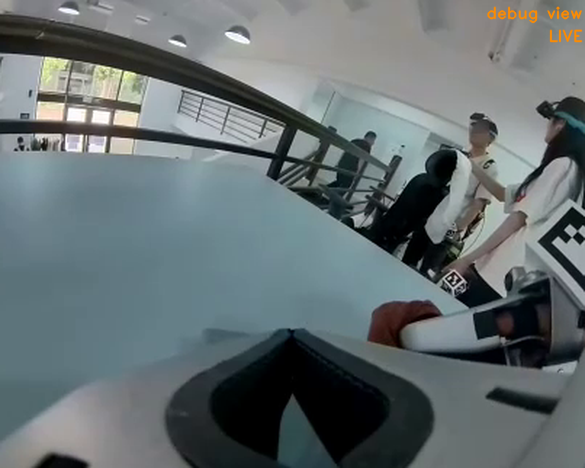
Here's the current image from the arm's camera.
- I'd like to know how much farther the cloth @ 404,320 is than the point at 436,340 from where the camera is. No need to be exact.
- 30mm
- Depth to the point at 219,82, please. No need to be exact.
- 601mm
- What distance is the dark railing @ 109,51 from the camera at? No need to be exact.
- 316mm
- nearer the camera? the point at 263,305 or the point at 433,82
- the point at 263,305
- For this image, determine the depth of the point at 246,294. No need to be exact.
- 234mm
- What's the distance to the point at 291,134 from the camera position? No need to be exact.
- 986mm
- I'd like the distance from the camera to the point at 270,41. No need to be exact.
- 3633mm
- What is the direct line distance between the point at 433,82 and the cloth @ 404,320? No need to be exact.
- 4048mm
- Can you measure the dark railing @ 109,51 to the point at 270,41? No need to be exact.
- 4908mm
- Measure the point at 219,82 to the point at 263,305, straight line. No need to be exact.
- 713mm
